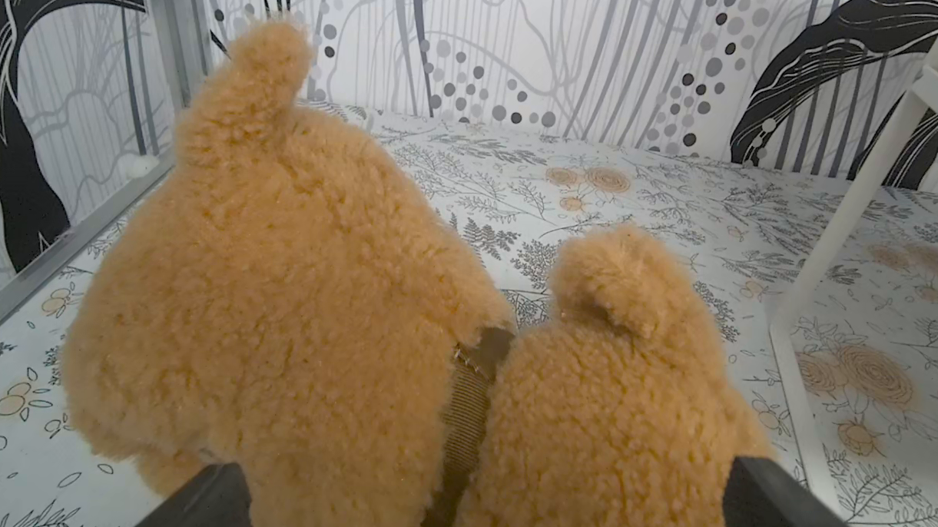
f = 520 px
* **measured depth of the brown plush teddy bear at (291, 283):** 14.7 centimetres.
* **end effector lateral offset to the brown plush teddy bear at (291, 283):** Left 5.3 centimetres.
